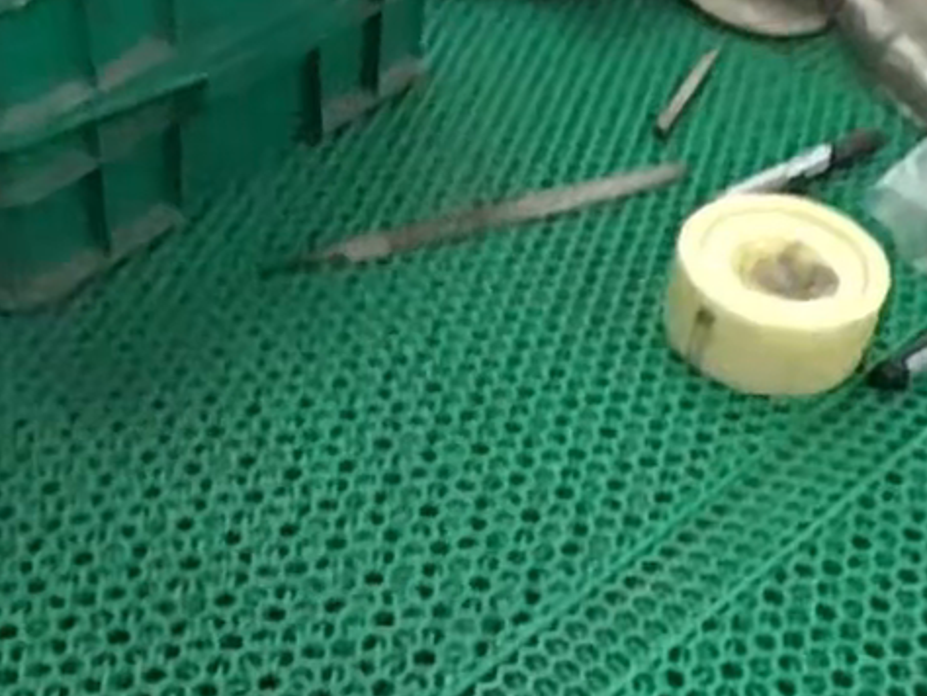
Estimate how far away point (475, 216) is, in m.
0.73
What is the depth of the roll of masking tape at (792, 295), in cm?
65.4
